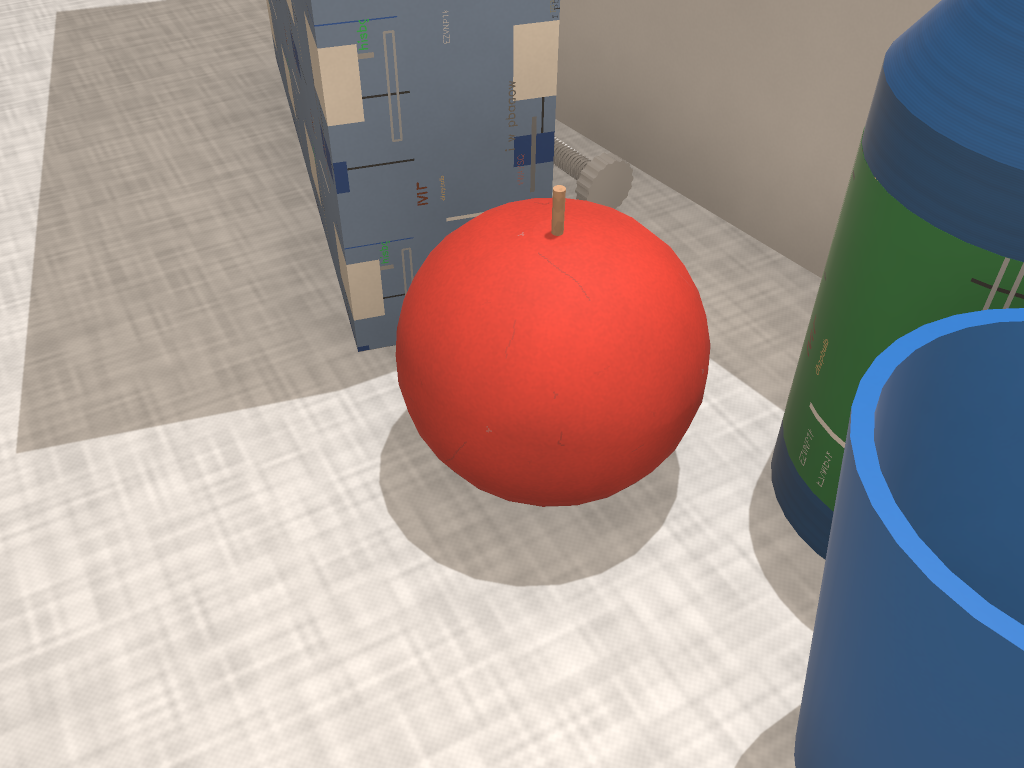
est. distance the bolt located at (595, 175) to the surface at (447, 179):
7.9 centimetres.
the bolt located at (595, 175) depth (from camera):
30.1 centimetres.
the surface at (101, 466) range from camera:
23.4 centimetres.
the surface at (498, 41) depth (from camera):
21.6 centimetres.
